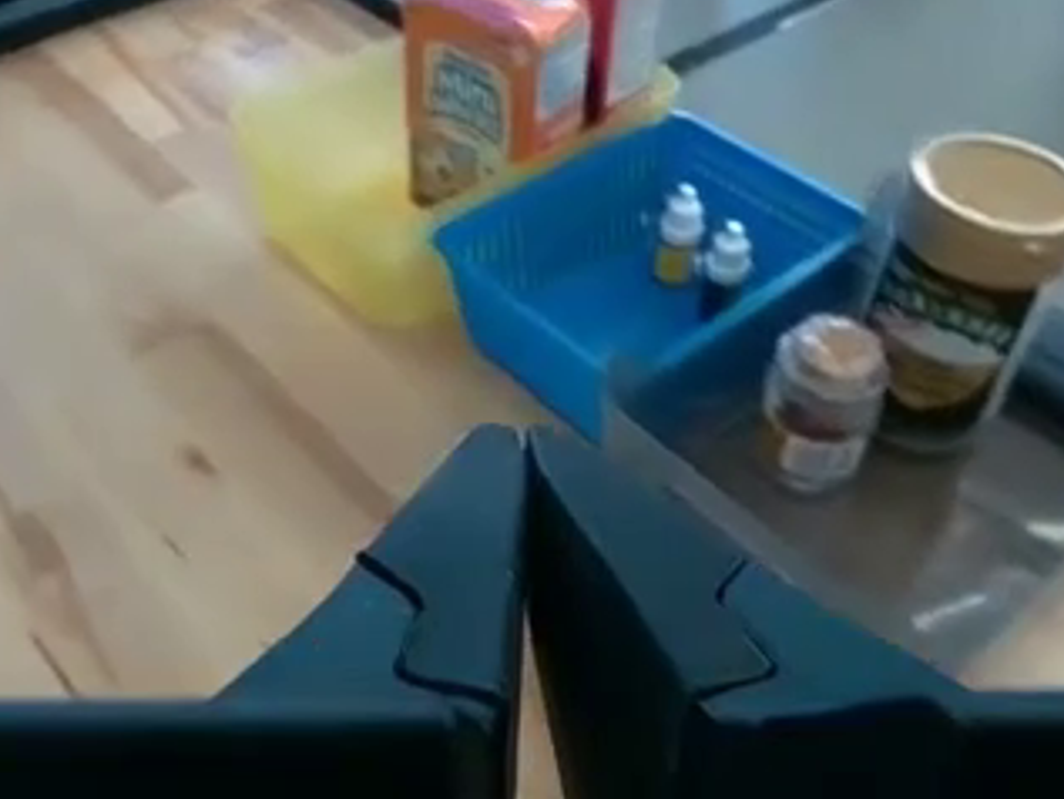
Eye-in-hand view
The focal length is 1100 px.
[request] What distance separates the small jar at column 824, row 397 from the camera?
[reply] 383 millimetres
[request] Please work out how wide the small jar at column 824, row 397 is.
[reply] 39 millimetres
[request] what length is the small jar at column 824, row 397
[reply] 69 millimetres
